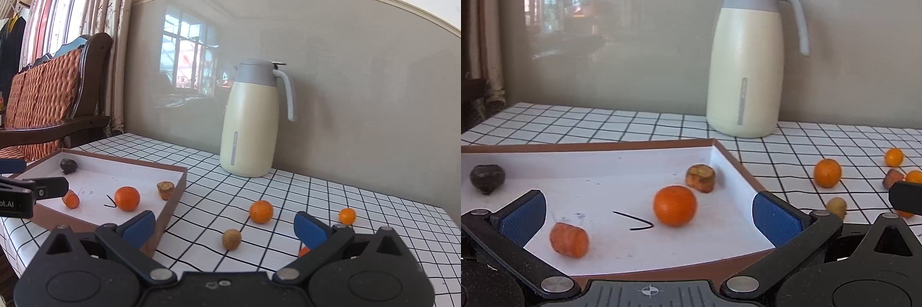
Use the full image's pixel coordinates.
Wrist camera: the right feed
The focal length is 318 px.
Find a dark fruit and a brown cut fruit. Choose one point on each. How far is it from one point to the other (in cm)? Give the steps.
Dark fruit: at (487, 178), depth ≈ 31.7 cm
Brown cut fruit: at (700, 177), depth ≈ 35.4 cm
Offset in the image plane ≈ 24.0 cm
Depth offset = 35.4 - 31.7 = 3.7 cm
Distance = sqrt(offset in the image plane^2 + depth offset^2) = sqrt(24.0^2 + 3.7^2) = 24.3 cm
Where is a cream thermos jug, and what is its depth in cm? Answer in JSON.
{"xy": [746, 62], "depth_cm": 48.7}
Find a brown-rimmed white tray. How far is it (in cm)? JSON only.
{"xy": [740, 167], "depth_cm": 33.4}
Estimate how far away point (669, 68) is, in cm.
65.4
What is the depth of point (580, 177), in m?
0.377
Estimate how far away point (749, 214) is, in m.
0.301
